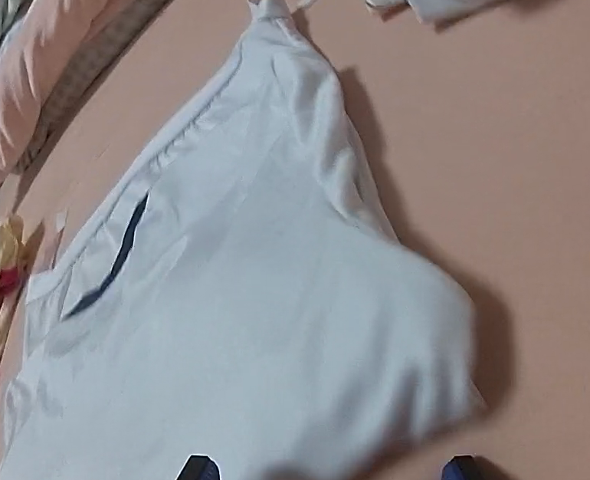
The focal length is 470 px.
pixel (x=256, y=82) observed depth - 27 cm
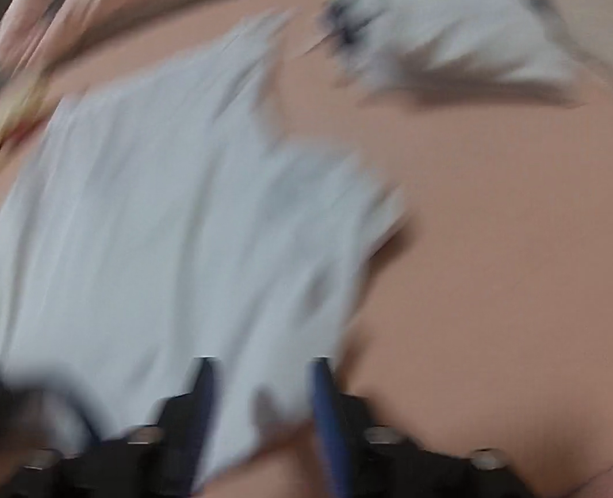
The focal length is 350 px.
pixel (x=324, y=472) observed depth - 13 cm
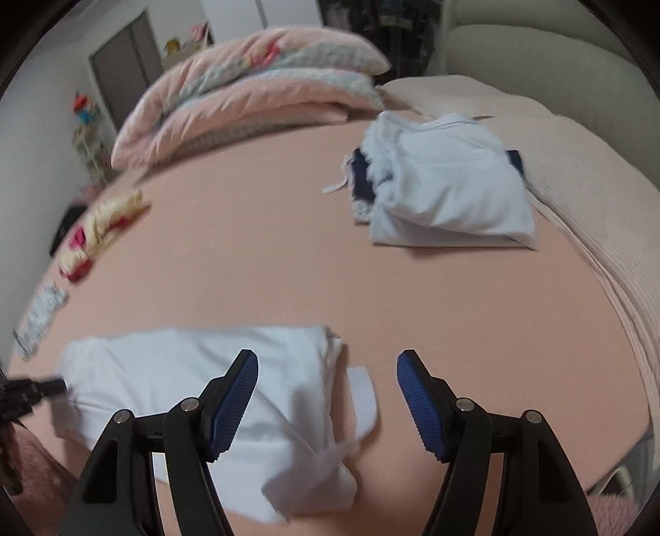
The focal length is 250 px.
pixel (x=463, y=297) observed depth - 22 cm
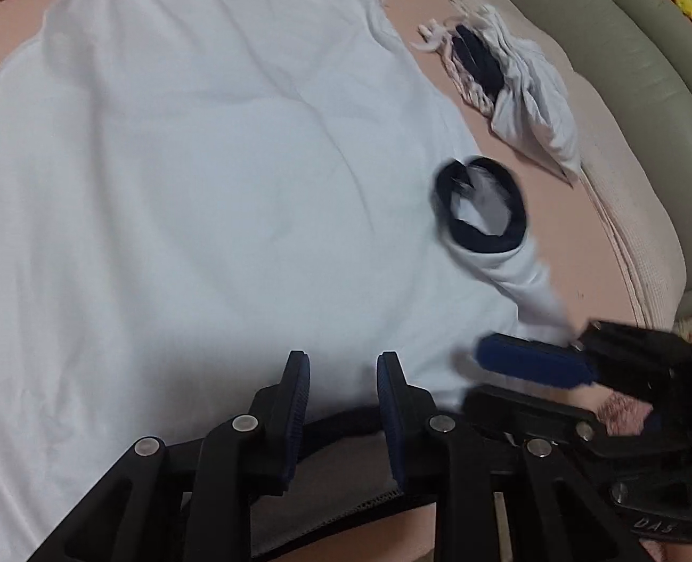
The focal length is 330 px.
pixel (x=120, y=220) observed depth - 11 cm
